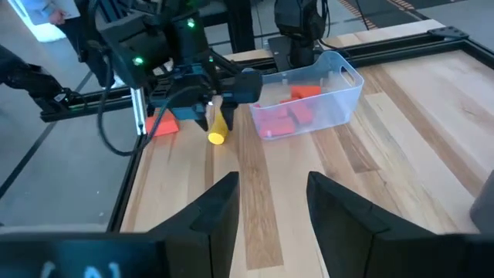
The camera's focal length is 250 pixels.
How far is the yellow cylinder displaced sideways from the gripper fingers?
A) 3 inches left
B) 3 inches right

A)

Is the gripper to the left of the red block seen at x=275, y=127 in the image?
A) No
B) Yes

B)

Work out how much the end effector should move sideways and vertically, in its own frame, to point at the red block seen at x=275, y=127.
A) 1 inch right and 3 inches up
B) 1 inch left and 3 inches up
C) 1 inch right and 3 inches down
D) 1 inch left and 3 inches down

C)

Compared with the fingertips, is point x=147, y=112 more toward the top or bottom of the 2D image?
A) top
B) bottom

A)

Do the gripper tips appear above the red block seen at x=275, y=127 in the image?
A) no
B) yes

A)

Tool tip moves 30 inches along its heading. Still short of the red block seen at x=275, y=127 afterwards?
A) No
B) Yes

A)

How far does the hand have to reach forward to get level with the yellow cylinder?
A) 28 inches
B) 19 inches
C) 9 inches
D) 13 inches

D)

